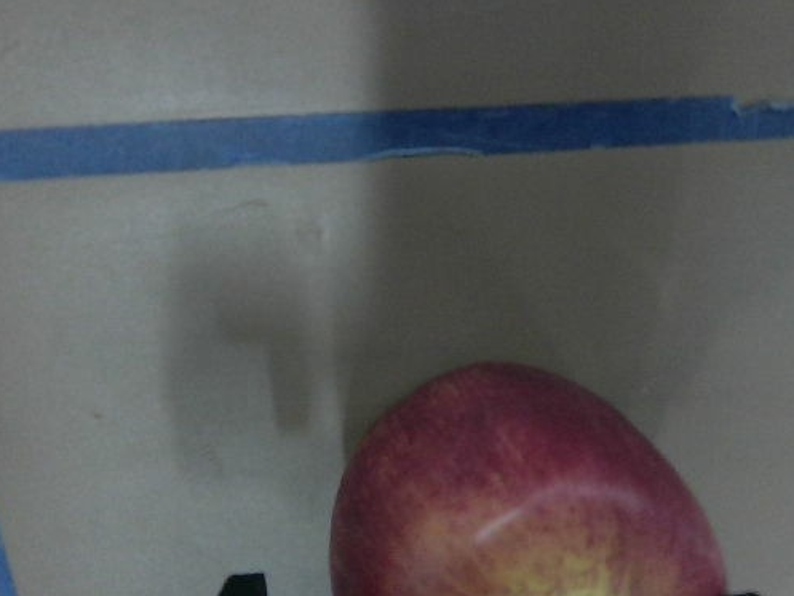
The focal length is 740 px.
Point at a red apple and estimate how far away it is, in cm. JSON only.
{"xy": [524, 556], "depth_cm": 13.0}
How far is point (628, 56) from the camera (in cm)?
15.6
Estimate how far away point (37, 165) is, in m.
0.148
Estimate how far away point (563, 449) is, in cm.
14.1
